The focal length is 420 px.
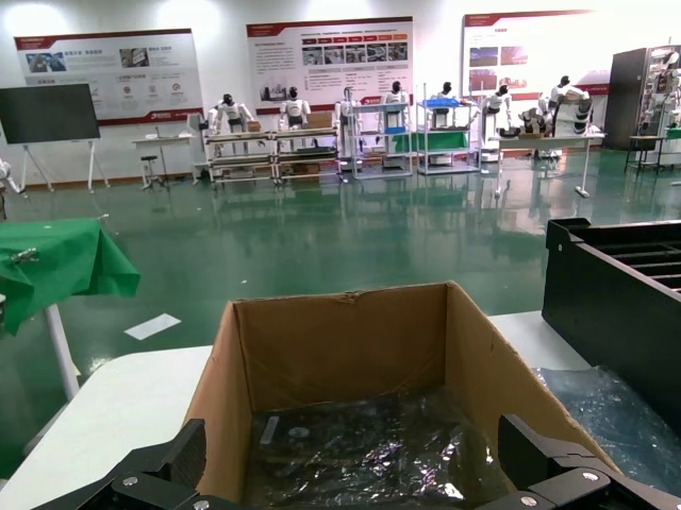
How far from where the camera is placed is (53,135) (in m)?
5.110

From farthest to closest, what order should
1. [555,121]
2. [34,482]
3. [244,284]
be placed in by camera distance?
[555,121] → [244,284] → [34,482]

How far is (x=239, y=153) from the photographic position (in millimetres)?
6614

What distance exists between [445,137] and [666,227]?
19.303 ft

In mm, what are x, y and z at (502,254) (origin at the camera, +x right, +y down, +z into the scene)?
(1259, 11, 3178)

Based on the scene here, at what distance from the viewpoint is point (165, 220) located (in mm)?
4743

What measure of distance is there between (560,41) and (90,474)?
7940 millimetres

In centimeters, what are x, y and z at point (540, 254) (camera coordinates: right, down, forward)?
(152.6, 1.1, 313.6)

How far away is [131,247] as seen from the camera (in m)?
3.879

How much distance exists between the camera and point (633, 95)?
578.6 centimetres

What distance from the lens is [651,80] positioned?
556.8cm

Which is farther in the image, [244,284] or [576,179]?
[576,179]

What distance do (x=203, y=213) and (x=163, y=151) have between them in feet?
7.459

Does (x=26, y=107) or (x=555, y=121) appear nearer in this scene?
(x=555, y=121)

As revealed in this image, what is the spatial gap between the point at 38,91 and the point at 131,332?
4.250 metres

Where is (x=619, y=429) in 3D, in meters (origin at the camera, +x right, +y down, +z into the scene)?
(0.277, 0.174, 0.405)

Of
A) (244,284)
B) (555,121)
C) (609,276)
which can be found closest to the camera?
(609,276)

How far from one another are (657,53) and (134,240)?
6.905 m

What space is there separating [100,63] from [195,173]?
81.80 inches

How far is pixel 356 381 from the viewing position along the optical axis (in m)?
0.475

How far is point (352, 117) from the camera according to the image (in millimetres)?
6430

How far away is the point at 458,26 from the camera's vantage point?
6.537 m

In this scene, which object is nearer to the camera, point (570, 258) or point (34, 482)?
point (34, 482)
